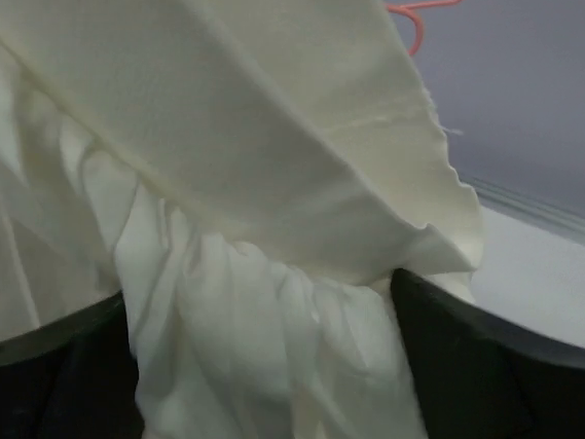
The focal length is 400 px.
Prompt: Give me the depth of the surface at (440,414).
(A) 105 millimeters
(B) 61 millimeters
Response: A

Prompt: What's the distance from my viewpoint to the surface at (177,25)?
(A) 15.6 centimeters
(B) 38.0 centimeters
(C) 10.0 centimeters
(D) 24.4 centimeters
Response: C

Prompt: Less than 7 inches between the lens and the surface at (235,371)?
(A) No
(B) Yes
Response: B

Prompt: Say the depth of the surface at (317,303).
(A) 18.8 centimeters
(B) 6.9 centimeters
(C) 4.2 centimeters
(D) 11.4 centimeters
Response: D

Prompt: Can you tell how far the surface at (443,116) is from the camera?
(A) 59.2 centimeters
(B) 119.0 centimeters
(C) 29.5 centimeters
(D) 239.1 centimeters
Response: A

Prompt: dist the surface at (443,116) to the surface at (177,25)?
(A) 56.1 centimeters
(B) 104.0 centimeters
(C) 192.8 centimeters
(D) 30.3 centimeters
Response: A

